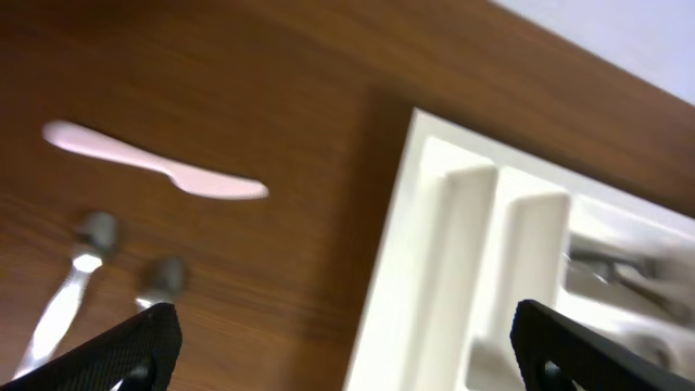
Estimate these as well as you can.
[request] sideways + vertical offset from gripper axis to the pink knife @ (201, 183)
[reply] left by 128 millimetres; down by 52 millimetres
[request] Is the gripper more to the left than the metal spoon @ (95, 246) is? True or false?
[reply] false
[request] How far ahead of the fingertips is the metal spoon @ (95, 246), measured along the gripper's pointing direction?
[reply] about 161 millimetres
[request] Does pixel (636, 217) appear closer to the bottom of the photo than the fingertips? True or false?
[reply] false
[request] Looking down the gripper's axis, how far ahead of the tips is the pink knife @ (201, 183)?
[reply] about 209 millimetres
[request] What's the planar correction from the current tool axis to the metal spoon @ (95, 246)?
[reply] left by 202 millimetres; down by 86 millimetres
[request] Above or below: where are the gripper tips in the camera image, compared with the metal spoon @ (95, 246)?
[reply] below
